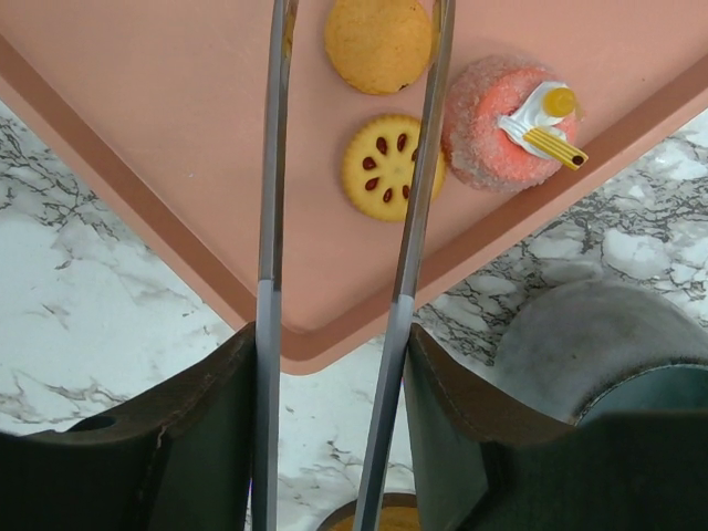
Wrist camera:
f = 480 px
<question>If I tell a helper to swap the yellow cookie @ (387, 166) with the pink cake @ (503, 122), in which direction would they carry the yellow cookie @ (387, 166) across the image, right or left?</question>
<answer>right</answer>
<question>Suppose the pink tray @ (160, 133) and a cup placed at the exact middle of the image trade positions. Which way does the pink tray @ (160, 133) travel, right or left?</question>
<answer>right</answer>
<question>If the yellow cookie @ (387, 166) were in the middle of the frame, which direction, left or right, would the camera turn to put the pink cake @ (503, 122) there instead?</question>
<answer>right</answer>
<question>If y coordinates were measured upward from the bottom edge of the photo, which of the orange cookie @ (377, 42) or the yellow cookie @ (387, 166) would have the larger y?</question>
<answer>the orange cookie</answer>
